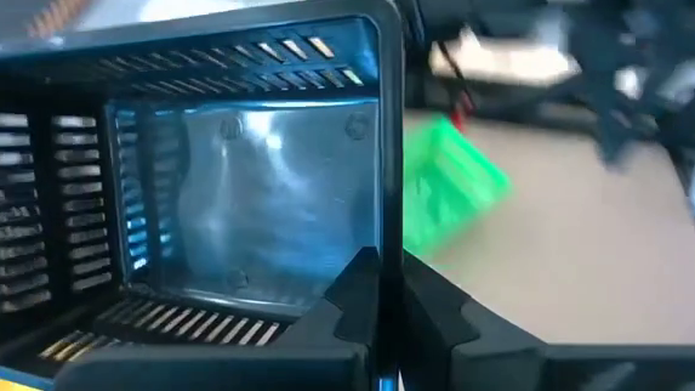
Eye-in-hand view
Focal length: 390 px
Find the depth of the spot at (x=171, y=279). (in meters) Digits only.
0.197

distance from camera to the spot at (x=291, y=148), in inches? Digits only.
6.7

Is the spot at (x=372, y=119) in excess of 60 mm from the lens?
yes

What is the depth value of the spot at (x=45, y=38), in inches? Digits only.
4.8

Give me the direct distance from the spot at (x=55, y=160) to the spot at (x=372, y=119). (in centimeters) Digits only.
14.6

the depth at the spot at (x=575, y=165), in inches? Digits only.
22.2

